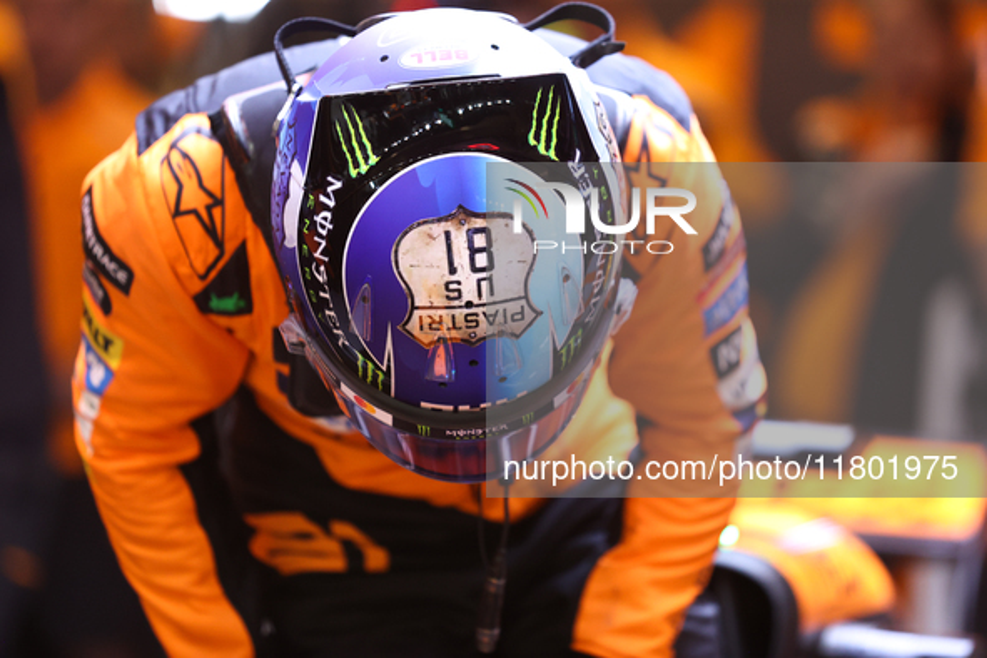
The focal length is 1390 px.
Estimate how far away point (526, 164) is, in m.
1.017
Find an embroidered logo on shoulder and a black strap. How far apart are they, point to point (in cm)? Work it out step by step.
Embroidered logo on shoulder: pixel (196, 197), depth: about 112.4 cm
Black strap: pixel (298, 30), depth: about 113.5 cm
Difference in the image plane: about 15.9 cm
Depth difference = 113.5 - 112.4 = 1.1 cm
Straight-line distance = sqrt(difference in the image plane^2 + depth difference^2) = sqrt(15.9^2 + 1.1^2) = 15.9 cm
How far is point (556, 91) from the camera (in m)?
1.032
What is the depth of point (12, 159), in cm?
149.7
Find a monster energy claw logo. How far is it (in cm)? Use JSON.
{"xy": [356, 144], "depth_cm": 101.8}
